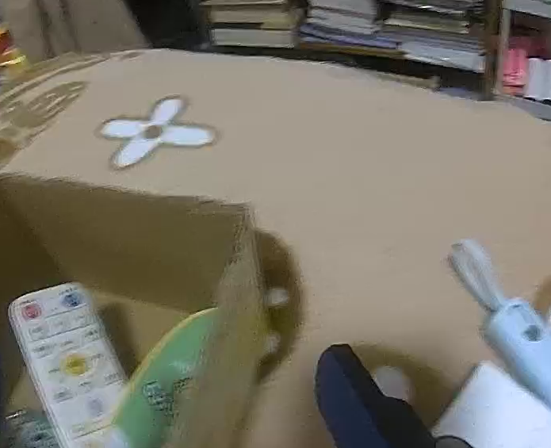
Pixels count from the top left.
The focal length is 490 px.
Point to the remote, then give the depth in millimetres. (x=70, y=368), 215 millimetres
